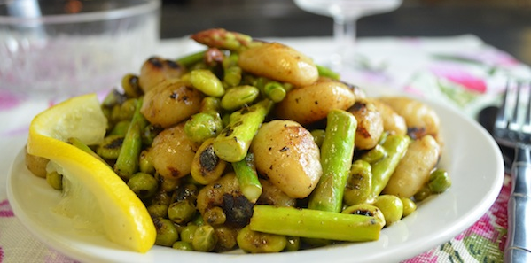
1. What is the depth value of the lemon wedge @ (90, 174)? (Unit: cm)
29.2 centimeters
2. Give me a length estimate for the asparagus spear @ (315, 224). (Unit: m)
0.046 meters
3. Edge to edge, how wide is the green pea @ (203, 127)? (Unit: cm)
1.1 centimeters
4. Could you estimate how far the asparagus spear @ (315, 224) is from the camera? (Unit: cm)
28.9 centimeters
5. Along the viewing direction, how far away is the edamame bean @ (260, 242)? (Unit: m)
0.288 meters
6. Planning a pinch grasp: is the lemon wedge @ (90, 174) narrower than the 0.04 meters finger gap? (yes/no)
Yes
